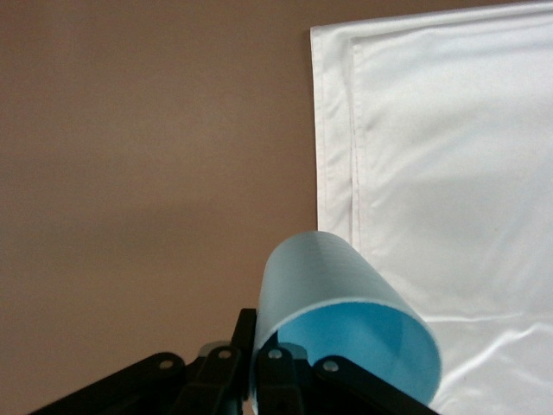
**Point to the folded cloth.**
[449, 173]

